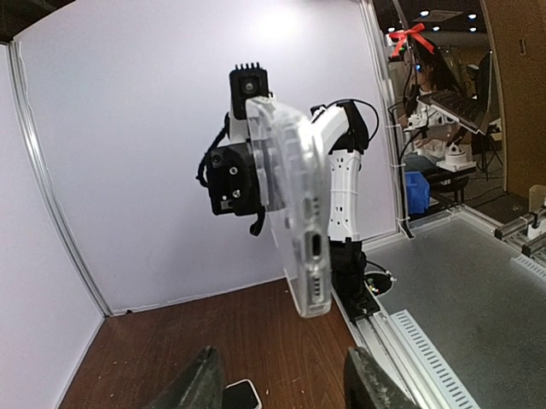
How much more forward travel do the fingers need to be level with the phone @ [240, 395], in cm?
20.1 cm.
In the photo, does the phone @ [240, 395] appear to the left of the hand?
Yes.
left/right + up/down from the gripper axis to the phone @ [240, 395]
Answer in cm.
7.5 cm left, then 39.0 cm down.
